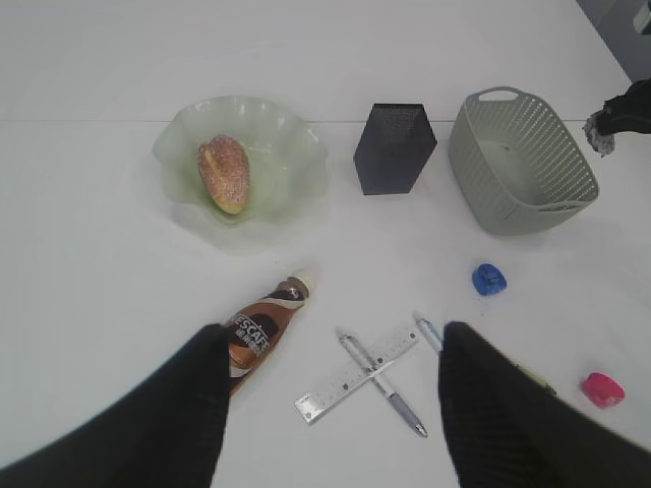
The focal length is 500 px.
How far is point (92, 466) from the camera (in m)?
0.07
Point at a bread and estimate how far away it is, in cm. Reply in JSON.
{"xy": [225, 172], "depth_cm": 60.9}
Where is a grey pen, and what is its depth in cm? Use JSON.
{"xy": [349, 341], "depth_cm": 58.1}
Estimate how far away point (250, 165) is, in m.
0.69
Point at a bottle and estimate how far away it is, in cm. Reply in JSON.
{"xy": [256, 327], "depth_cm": 51.4}
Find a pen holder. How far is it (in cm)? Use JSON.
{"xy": [397, 144], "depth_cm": 62.7}
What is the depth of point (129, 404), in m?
0.08
